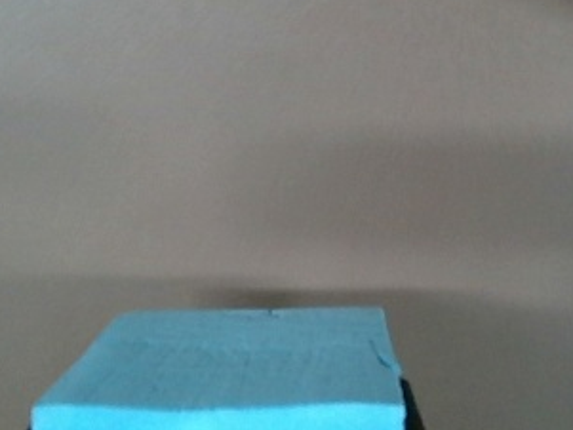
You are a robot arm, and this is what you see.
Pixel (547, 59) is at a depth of 19.8 cm.
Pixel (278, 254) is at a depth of 21.1 cm.
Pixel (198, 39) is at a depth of 20.4 cm.
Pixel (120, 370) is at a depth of 14.4 cm.
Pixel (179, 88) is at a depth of 20.6 cm.
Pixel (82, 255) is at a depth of 21.7 cm.
